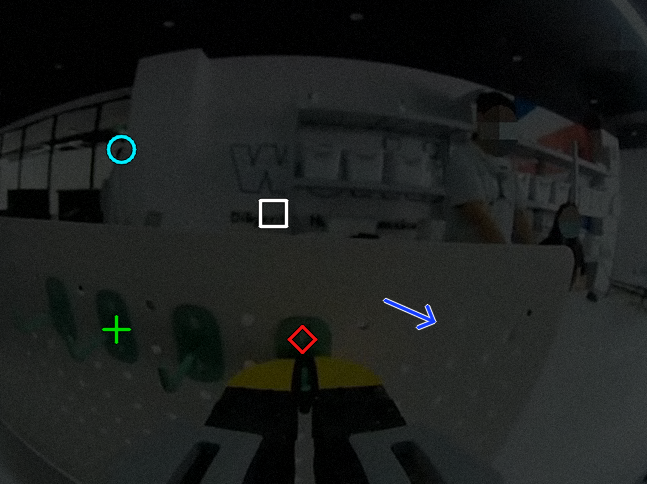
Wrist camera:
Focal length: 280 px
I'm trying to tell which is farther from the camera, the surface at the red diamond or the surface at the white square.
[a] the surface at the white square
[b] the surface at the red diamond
a
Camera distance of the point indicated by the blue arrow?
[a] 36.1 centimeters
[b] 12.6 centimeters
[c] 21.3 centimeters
b
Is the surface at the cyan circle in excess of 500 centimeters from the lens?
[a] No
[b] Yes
a
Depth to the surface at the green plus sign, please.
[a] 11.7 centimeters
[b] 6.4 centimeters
a
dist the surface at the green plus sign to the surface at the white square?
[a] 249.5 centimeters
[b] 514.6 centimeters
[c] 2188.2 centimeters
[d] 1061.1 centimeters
a
